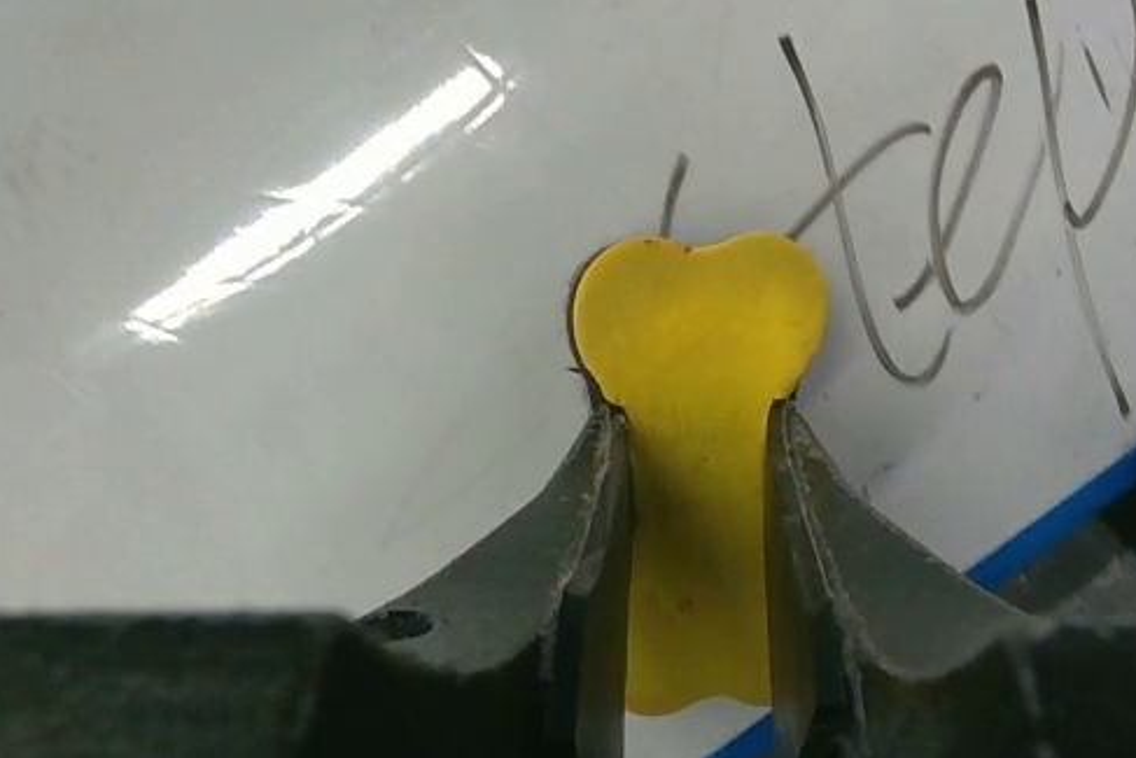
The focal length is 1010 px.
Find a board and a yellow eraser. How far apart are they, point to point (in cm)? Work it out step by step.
Board: pixel (241, 47), depth ≈ 14.0 cm
Yellow eraser: pixel (700, 318), depth ≈ 14.5 cm
Offset across the image ≈ 7.5 cm
Depth offset = 14.5 − 14.0 = 0.5 cm
Total distance = √(offset across the image² + depth offset²) = √(7.5² + 0.5²) = 7.5 cm
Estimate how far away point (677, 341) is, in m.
0.144
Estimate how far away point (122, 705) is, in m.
0.033
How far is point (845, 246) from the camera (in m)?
0.161
